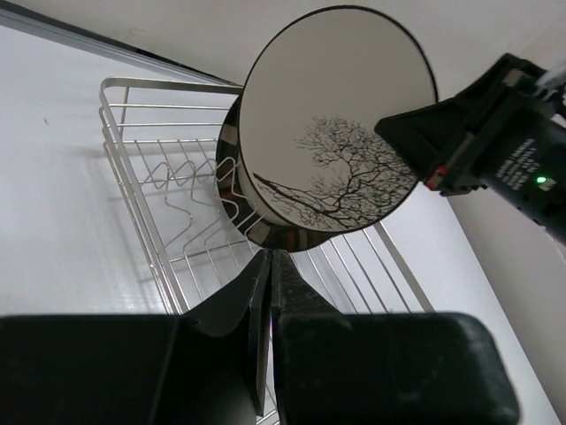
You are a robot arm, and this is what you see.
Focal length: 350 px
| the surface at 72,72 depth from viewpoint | 473 mm |
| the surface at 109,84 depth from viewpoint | 363 mm |
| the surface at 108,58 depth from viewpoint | 521 mm |
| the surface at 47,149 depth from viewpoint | 399 mm |
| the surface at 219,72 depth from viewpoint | 641 mm |
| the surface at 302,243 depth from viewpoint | 435 mm |
